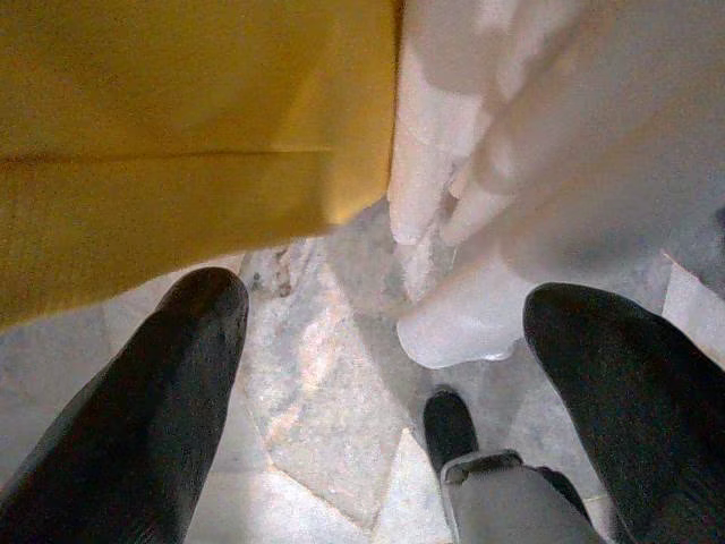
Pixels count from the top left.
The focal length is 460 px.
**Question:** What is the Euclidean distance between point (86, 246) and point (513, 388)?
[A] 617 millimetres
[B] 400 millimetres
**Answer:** [A] 617 millimetres

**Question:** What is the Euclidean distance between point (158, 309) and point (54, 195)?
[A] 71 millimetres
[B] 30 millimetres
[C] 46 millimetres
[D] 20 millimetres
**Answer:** [B] 30 millimetres

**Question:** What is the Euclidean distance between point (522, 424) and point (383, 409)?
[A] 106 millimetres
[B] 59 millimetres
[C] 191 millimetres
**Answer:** [C] 191 millimetres

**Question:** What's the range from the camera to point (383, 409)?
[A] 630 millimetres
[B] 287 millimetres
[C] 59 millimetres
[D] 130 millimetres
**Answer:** [A] 630 millimetres

